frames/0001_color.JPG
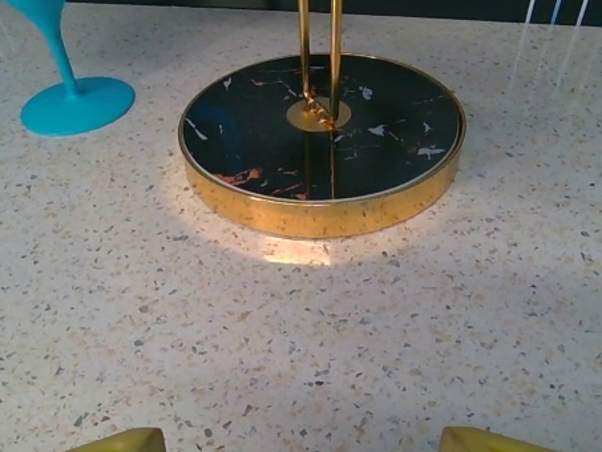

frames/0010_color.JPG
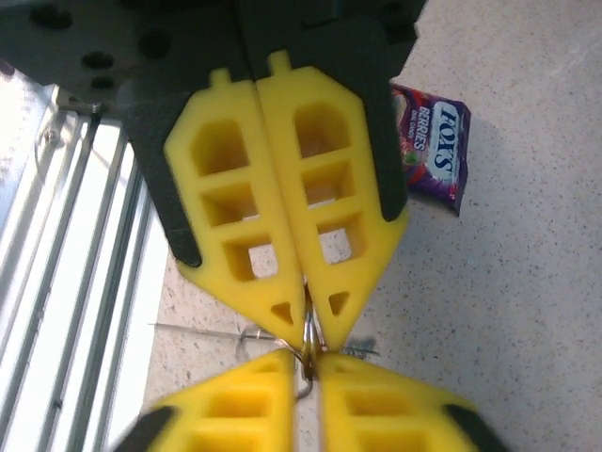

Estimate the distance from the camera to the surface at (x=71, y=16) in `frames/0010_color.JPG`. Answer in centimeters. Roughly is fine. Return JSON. {"answer_cm": 7}
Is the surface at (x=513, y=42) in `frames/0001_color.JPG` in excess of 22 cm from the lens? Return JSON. {"answer": true}
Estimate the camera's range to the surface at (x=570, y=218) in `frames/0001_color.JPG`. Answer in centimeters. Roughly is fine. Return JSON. {"answer_cm": 25}
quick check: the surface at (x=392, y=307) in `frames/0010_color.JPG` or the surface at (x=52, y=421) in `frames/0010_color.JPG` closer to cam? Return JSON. {"answer": "surface at (x=52, y=421) in `frames/0010_color.JPG`"}
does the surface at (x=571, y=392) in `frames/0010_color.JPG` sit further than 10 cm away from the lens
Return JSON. {"answer": true}
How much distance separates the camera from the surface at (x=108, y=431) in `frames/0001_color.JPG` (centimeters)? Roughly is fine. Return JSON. {"answer_cm": 18}
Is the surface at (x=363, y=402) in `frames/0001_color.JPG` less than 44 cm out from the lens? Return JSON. {"answer": true}
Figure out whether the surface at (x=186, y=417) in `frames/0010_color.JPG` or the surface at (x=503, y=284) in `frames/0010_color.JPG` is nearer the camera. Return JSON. {"answer": "surface at (x=186, y=417) in `frames/0010_color.JPG`"}
